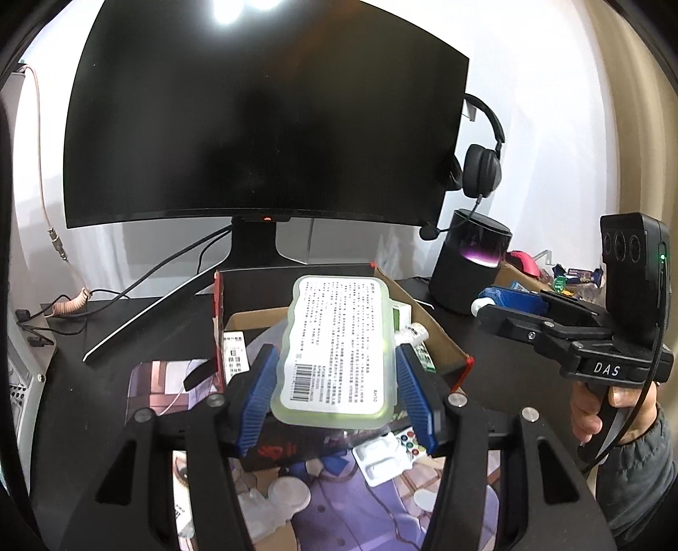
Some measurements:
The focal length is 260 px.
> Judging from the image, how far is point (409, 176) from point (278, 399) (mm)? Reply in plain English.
Somewhere around 382 millimeters.
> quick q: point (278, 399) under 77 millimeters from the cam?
no
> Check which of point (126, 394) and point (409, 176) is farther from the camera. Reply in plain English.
I think point (409, 176).
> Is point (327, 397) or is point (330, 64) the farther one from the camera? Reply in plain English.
Looks like point (330, 64).
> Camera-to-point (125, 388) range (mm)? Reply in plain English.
Maybe 226 millimeters.
